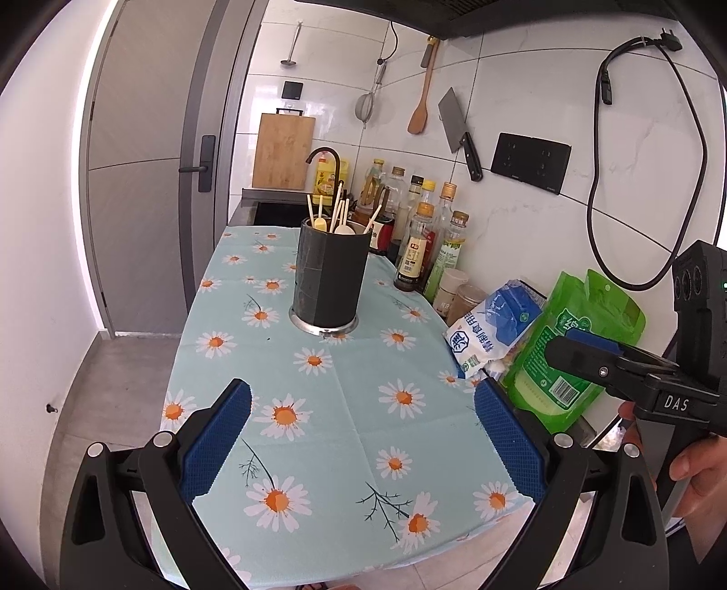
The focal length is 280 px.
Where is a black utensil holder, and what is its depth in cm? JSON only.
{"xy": [331, 261], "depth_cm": 38.5}
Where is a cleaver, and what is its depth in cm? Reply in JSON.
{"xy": [458, 136], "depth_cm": 55.0}
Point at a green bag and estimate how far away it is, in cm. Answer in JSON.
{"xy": [594, 306], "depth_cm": 28.1}
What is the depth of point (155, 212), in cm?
106.9
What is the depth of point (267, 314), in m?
0.45
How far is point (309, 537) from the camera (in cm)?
18.0
